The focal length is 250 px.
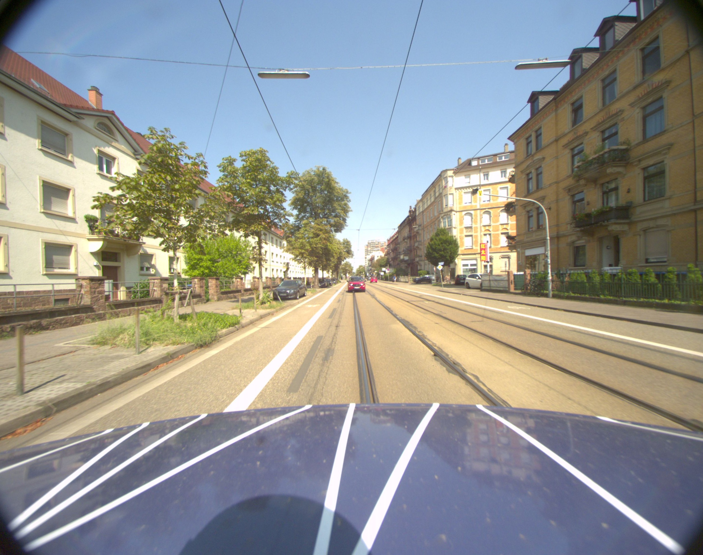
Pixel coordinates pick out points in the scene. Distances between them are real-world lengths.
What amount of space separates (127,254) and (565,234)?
105 feet

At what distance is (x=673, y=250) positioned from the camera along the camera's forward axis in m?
13.2

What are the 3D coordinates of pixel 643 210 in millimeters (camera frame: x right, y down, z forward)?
(17063, -4081, 14514)

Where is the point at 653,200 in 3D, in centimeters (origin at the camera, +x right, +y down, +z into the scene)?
(1702, -448, 1398)

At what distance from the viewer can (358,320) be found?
9.21 meters

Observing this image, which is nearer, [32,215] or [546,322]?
[546,322]

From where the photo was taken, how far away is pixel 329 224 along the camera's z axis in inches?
1229

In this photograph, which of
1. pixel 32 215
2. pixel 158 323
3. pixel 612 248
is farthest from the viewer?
pixel 612 248

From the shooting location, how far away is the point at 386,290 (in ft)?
81.6

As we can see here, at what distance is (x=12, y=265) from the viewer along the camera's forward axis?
1078 centimetres

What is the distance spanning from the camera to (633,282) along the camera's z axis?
1028 cm

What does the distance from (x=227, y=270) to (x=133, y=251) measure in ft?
21.3

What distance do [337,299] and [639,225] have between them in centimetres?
1910

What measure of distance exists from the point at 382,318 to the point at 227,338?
17.1ft

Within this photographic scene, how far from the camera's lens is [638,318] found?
26.5ft

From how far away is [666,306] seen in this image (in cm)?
876

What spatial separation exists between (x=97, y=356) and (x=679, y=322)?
50.4ft

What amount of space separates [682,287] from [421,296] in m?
11.1

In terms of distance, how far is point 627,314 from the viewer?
8.76m

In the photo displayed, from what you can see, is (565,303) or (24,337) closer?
(24,337)

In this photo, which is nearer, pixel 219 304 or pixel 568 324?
pixel 568 324

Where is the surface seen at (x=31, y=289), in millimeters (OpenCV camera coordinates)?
(-14854, 409, 11394)

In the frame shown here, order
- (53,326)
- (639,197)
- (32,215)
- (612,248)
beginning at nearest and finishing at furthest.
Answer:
(53,326)
(32,215)
(639,197)
(612,248)
